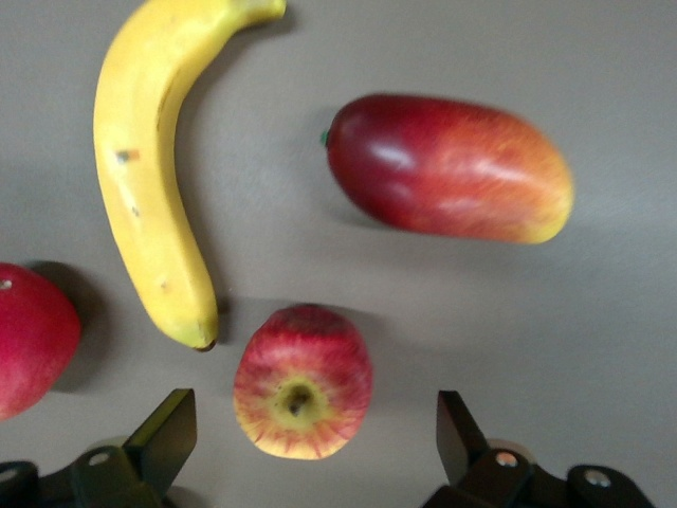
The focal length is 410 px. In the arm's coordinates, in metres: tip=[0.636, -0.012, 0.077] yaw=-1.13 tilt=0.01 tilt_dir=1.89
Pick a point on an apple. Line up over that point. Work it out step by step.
Apple: at (302, 392)
Spot straight below the gripper: (319, 394)
Offset right in the picture ≈ -0.008 m
Offset up in the picture ≈ 0.000 m
Picture right, in the arm's axes = (cos(yaw), sin(yaw)) = (cos(-1.13), sin(-1.13)) = (0.427, -0.904)
Picture up, in the arm's axes = (-sin(yaw), cos(yaw)) = (0.904, 0.427)
Move = offset right · picture right + offset up · picture up = -0.008 · (0.427, -0.904) + 0.000 · (0.904, 0.427) = (-0.003, 0.007) m
Goal = tip + move = (0.636, -0.012) + (-0.003, 0.007) = (0.633, -0.005) m
Length of the move = √((-0.003)² + 0.007²) = 0.008 m
Lined up already (within 0.02 m)? 0.008 < 0.02, so yes
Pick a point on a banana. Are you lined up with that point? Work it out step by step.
Banana: at (170, 39)
Spot straight below the gripper: (319, 394)
Offset right in the picture ≈ -0.067 m
Offset up in the picture ≈ 0.163 m
Picture right, in the arm's axes = (cos(yaw), sin(yaw)) = (cos(-1.13), sin(-1.13)) = (0.427, -0.904)
Picture up, in the arm's axes = (-sin(yaw), cos(yaw)) = (0.904, 0.427)
Move = offset right · picture right + offset up · picture up = -0.067 · (0.427, -0.904) + 0.163 · (0.904, 0.427) = (0.119, 0.130) m
Goal = tip + move = (0.636, -0.012) + (0.119, 0.130) = (0.755, 0.118) m
Length of the move = √(0.119² + 0.130²) = 0.176 m
Lined up (within 0.02 m)? 0.176 ≥ 0.02, so no
